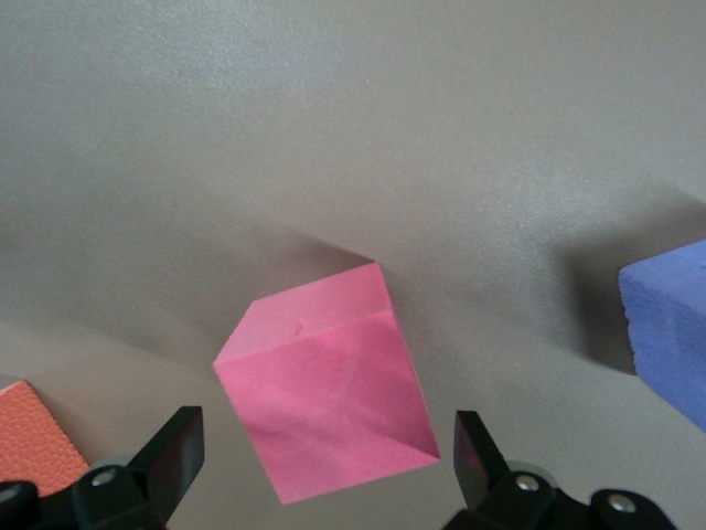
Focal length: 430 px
From the camera, how far is the purple block at column 673, row 330 (centimeters)?
=> Roughly 16 cm
depth check: the spot at column 150, row 494 vs the spot at column 474, row 372, which is farther
=> The spot at column 474, row 372
The orange block at column 34, row 436 is less than 8 cm from camera, true?
=> No
Estimate the distance between the camera and the spot at column 434, row 42. I need it in centimeters.
=> Roughly 17 cm
